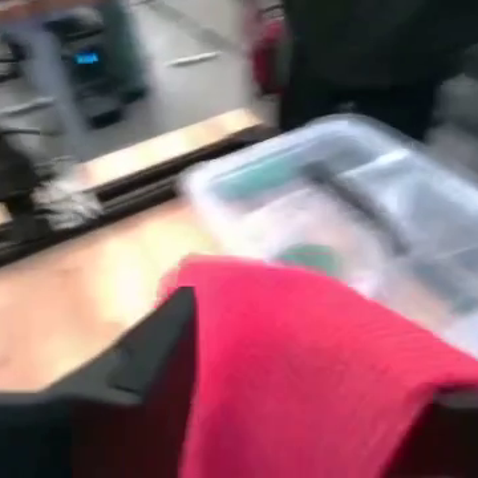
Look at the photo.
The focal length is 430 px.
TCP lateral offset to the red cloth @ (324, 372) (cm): right 1
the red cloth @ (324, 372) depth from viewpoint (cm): 8
